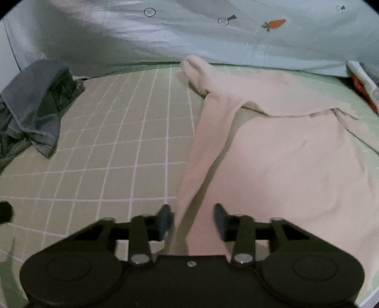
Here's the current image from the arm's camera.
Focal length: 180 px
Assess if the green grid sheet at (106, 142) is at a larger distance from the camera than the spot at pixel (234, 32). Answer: No.
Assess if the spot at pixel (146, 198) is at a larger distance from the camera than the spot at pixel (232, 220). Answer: Yes.
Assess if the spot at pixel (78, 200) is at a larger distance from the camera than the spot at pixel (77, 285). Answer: Yes.
